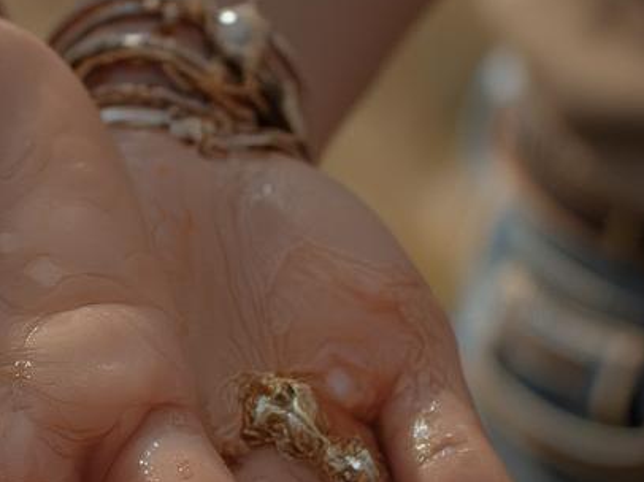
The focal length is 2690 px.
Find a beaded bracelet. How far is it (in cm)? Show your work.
Position in the image: (184, 67)
Opposite edges: (65, 18), (305, 124)
Span in pixels = sqrt((305 - 65)**2 + (124 - 18)**2) = 262 px
Real span ~ 5.1 cm
Distance = focal length * real span / span in pixels = 2690 * 5.1 / 262 = 52.4 cm
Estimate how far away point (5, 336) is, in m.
0.470
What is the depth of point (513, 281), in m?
0.596
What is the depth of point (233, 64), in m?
0.516
